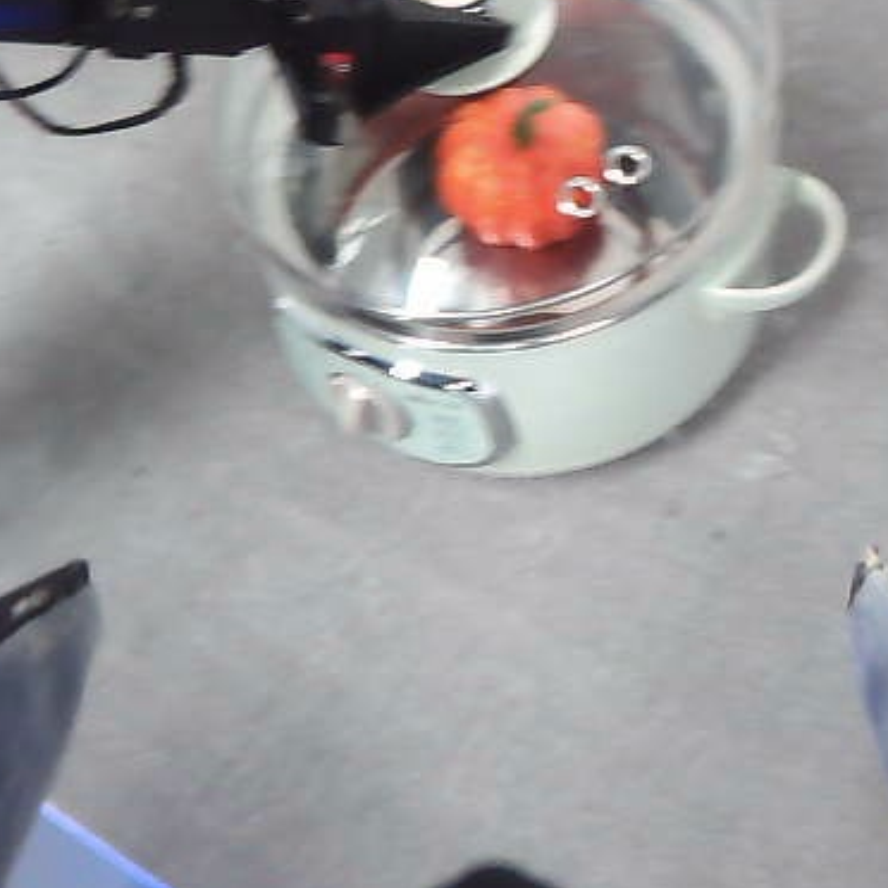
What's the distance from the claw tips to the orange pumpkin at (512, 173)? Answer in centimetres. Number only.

39.4

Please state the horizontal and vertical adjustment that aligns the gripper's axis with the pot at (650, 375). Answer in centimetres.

7.5 right, then 9.1 down

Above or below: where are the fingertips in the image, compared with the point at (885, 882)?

above

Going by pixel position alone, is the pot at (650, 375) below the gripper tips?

no

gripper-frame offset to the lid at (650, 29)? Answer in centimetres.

8.4 right, then 4.3 up, then 42.8 forward

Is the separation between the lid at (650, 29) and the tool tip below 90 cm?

yes

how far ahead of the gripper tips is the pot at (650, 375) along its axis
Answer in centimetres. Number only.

31.4

